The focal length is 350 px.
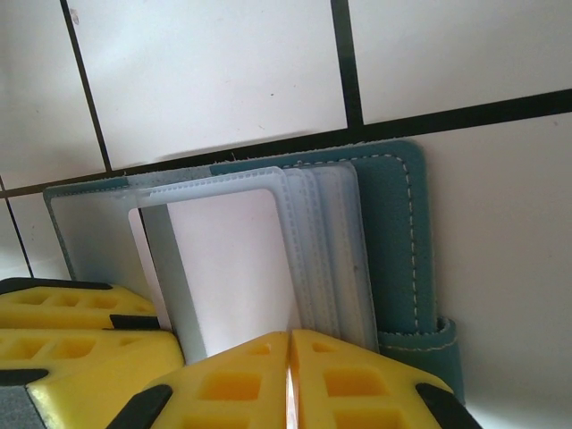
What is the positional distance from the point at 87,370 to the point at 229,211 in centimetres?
5.5

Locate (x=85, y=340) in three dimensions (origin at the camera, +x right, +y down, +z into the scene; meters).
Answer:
(-0.059, 0.036, 0.103)

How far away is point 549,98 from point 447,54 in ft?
0.064

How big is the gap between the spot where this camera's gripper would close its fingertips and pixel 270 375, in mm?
27

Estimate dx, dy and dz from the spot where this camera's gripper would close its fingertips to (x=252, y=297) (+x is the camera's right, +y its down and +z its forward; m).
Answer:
(-0.011, -0.013, 0.002)

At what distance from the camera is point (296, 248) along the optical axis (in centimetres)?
8.3

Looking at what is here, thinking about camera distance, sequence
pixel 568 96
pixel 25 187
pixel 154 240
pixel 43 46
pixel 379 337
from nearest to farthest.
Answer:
pixel 568 96 < pixel 379 337 < pixel 154 240 < pixel 43 46 < pixel 25 187

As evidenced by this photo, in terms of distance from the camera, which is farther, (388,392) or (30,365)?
(30,365)

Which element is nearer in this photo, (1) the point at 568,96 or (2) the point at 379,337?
(1) the point at 568,96

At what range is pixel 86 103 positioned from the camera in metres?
0.131

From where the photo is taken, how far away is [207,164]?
0.354ft

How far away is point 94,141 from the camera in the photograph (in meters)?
0.135

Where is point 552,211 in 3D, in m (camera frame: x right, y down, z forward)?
(0.051, -0.001, 0.066)

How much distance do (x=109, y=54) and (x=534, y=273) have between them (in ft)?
0.448

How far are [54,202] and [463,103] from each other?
6.50 inches

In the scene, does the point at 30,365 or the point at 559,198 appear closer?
the point at 559,198

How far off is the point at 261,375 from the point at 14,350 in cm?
7.5

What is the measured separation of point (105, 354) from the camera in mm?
98

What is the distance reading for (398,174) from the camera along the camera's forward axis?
74 mm

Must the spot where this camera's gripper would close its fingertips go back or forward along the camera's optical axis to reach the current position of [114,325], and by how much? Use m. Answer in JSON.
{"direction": "forward", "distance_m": 0.025}

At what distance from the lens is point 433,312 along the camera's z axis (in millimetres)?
79

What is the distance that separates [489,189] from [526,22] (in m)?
0.030

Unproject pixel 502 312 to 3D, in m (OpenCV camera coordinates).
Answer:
(0.047, 0.020, 0.075)

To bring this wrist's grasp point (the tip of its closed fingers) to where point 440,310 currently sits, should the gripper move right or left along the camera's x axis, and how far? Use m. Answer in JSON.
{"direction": "right", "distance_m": 0.034}

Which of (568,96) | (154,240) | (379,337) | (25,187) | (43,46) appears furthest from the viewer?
(25,187)

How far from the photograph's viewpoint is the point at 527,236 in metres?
0.069

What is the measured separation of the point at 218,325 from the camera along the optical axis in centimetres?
10.6
